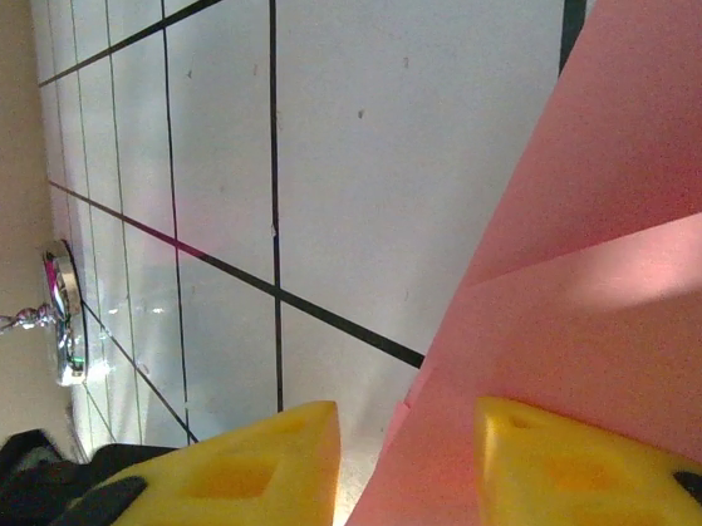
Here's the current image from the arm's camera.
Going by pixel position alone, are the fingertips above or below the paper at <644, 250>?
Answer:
Below.
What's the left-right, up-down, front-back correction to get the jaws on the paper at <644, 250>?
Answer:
Right by 0.033 m, up by 0.040 m, back by 0.006 m.
